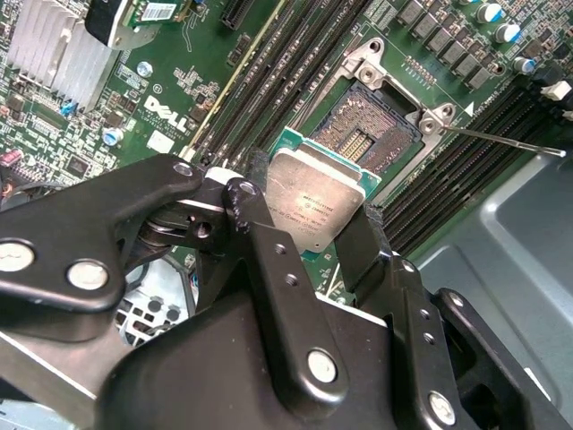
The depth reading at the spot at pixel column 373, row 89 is 193mm.
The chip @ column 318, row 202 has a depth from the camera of 146mm.
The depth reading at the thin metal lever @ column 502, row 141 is 200mm.
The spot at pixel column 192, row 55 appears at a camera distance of 188mm.
